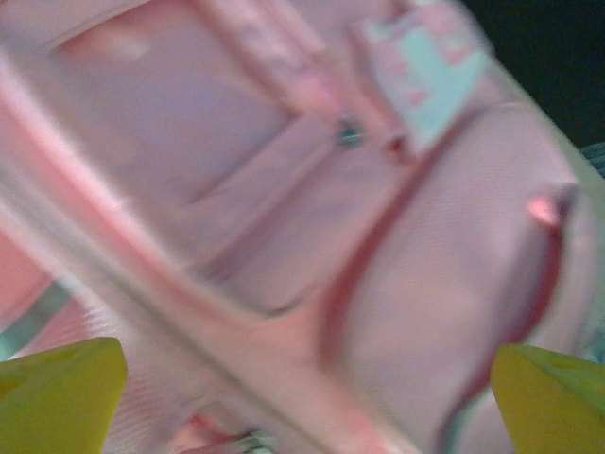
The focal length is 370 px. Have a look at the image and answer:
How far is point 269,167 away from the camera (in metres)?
0.160

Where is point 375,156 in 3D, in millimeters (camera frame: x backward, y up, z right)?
(-189, 36, 38)

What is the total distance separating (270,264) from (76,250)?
7.0 centimetres

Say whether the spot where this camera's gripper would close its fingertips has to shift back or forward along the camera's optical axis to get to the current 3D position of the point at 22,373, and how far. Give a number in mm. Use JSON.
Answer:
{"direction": "back", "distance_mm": 21}

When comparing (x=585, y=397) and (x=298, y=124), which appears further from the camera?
(x=298, y=124)

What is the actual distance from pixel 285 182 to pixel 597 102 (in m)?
0.578

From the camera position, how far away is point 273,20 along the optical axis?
6.87 inches

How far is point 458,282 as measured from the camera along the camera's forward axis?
203mm

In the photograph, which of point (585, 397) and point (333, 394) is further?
point (333, 394)

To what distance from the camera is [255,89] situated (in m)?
0.171

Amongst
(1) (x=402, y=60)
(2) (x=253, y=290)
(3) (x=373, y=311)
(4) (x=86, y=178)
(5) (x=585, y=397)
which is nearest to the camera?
(5) (x=585, y=397)

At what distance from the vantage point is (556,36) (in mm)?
447

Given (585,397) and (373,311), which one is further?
(373,311)

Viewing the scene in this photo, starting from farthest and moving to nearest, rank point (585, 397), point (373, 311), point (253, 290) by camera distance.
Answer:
point (373, 311)
point (253, 290)
point (585, 397)

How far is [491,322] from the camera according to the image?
0.212m

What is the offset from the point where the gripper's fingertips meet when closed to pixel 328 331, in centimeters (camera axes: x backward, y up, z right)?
(-7.3, -1.3, 1.0)

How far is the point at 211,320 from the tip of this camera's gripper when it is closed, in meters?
0.059

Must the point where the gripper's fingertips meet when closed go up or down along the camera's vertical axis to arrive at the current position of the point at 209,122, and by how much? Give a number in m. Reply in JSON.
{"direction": "up", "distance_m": 0.079}

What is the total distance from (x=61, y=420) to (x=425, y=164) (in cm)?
19.5

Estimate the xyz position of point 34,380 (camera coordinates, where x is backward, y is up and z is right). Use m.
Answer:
(-0.069, -0.029, -0.051)

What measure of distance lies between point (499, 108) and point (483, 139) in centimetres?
3.5

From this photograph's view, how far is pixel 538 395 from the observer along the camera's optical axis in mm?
76

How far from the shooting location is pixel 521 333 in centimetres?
22.0

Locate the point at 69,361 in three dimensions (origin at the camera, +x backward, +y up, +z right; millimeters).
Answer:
(-77, -28, -49)

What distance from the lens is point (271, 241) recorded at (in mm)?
152

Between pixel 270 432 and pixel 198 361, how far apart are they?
0.050 m
